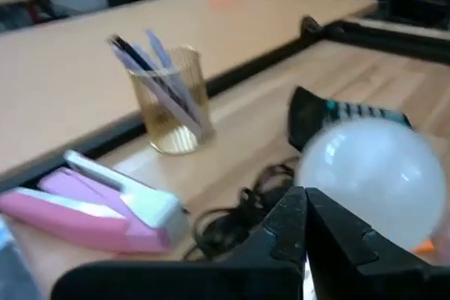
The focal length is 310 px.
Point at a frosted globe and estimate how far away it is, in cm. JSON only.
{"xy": [369, 162], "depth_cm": 12.0}
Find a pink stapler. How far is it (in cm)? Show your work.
Location: (109, 214)
Edges: (77, 243), (109, 169)
Apparent size = √((109 − 77)² + (243 − 169)²) = 81 px
True size ≈ 6.9 cm
Distance from the camera = focal length × true size ÷ apparent size = 310 × 6.9 ÷ 81 = 26.4 cm
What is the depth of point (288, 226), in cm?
7.3
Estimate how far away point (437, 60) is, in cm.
52.2
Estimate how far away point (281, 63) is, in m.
0.549
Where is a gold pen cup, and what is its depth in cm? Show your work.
Location: (173, 139)
Edges: (165, 68), (190, 151)
Apparent size = √((190 − 165)² + (151 − 68)²) = 87 px
True size ≈ 9.7 cm
Distance from the camera = focal length × true size ÷ apparent size = 310 × 9.7 ÷ 87 = 34.6 cm
